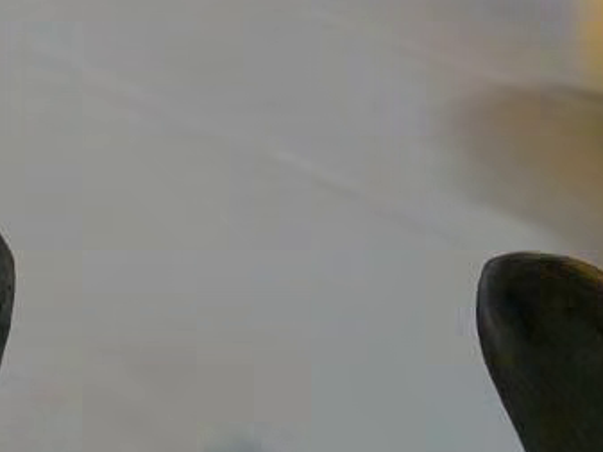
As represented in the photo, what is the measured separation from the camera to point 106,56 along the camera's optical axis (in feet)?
0.90

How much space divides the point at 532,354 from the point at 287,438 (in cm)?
8.1

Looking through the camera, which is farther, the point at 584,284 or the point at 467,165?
the point at 467,165

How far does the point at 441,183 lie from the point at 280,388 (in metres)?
0.10

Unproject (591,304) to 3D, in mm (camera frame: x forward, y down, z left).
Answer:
(84, 9, -31)

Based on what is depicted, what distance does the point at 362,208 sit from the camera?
0.23 metres

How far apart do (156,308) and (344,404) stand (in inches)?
2.03

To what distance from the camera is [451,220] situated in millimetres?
227

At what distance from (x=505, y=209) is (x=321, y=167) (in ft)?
0.19

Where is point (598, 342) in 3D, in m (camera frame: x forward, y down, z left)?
(0.080, 0.012, -0.030)

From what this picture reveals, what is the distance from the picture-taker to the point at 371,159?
246 millimetres

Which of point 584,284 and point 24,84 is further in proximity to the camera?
point 24,84

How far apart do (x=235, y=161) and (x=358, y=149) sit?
0.04 m

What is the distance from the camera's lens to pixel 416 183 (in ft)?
0.79

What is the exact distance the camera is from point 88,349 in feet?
0.56

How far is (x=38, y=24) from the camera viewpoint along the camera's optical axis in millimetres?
286

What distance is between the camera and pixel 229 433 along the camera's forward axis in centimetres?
16.0

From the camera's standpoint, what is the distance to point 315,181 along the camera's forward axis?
233 mm

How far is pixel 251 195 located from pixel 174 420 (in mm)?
83

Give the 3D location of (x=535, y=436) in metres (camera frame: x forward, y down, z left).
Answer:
(0.093, 0.026, -0.028)
